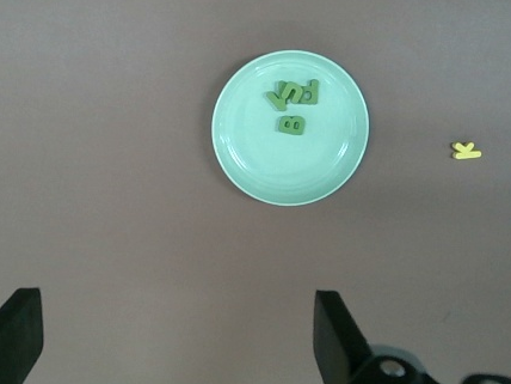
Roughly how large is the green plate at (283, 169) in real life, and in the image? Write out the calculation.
Actual span: about 20.0 cm
Opposite edges: (211, 128), (368, 128)
Span in pixels = 368 - 211 = 157 px
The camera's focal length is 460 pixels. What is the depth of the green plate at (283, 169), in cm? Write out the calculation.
Depth = focal length * actual span / span in pixels = 460 * 20.0 / 157 = 58.6 cm
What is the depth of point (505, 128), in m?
0.608
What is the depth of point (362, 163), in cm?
62.1
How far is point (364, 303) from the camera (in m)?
0.651
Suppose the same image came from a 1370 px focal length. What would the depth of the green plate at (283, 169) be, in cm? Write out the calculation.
Depth = focal length * actual span / span in pixels = 1370 * 20.0 / 157 = 174.5 cm
